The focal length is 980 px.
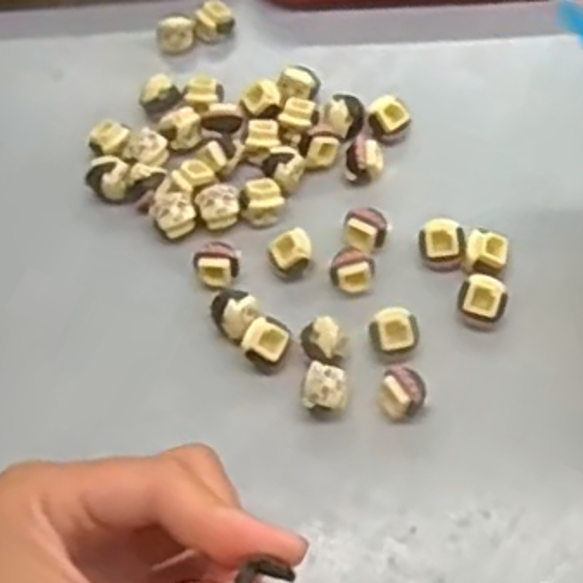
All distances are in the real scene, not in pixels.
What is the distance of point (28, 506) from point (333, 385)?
0.108 m

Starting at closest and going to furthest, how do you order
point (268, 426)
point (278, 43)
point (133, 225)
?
1. point (268, 426)
2. point (133, 225)
3. point (278, 43)

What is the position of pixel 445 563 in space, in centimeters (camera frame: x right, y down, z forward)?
(4.7, 8.2, 31.4)

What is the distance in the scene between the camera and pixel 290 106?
1.248ft

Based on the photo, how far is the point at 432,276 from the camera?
1.181 ft

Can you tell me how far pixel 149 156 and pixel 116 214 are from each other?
1.01 inches

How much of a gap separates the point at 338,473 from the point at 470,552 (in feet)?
0.152

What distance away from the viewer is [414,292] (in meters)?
0.358

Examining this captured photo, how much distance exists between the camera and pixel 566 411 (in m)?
0.335

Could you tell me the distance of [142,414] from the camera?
33.5cm

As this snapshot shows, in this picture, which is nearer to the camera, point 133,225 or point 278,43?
point 133,225

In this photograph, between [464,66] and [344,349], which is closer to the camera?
[344,349]

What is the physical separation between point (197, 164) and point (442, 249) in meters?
0.096

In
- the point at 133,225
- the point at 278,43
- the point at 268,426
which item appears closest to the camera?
the point at 268,426

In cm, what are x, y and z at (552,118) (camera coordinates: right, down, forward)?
(10.5, -7.0, 39.0)

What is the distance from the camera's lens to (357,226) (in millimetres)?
357

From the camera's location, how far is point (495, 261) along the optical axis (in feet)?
1.145

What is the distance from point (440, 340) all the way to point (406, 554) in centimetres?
7.4

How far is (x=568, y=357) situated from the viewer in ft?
1.124

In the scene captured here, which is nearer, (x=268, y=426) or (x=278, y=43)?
(x=268, y=426)

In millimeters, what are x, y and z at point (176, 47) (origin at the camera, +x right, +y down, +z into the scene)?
(-48, -102, 401)

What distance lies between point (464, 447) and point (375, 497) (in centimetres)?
3.4

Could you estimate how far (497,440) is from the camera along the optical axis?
1.082 feet
